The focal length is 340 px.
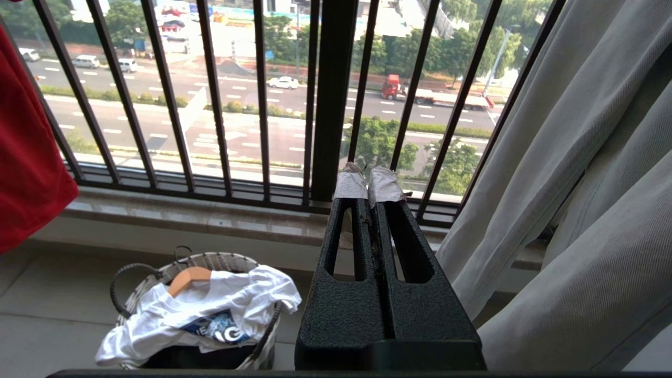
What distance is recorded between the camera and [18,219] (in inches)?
20.07

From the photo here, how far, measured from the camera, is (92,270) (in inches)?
42.25

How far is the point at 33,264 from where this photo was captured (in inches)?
42.35

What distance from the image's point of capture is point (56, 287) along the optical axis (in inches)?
40.33

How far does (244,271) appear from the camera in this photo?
2.780 feet

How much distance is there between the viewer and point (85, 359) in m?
0.888

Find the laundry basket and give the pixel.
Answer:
(130, 270)

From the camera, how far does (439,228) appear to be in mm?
1069
